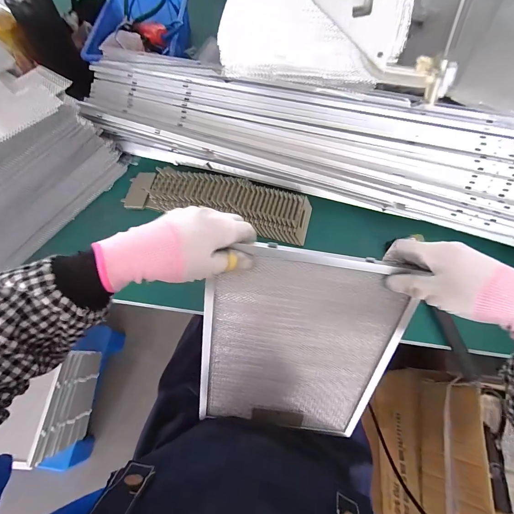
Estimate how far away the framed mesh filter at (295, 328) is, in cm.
41.2
